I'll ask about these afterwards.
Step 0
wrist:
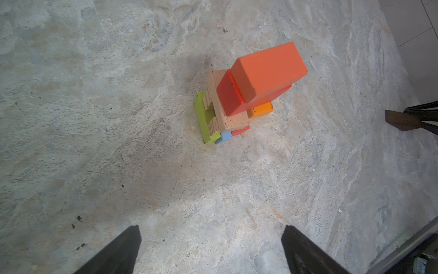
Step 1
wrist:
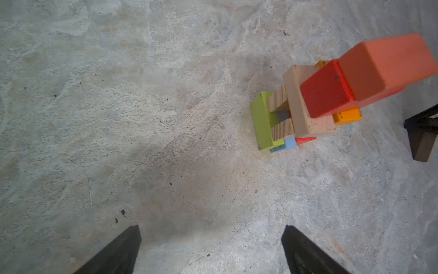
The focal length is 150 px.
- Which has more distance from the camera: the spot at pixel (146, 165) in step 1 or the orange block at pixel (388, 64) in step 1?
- The spot at pixel (146, 165) in step 1
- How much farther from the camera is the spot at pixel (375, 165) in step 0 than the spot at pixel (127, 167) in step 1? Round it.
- 15 centimeters
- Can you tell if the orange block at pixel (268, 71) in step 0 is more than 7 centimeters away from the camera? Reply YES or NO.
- YES
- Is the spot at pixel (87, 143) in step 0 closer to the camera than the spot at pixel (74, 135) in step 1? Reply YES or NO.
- NO
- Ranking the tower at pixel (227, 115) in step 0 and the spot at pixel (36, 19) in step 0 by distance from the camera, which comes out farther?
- The spot at pixel (36, 19) in step 0
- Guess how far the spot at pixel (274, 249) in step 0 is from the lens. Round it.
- 22 centimeters
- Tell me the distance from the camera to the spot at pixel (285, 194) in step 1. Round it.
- 19 centimeters
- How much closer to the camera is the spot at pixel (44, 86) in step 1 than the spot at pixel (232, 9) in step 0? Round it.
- 12 centimeters
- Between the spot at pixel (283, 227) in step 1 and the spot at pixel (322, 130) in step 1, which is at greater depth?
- The spot at pixel (283, 227) in step 1
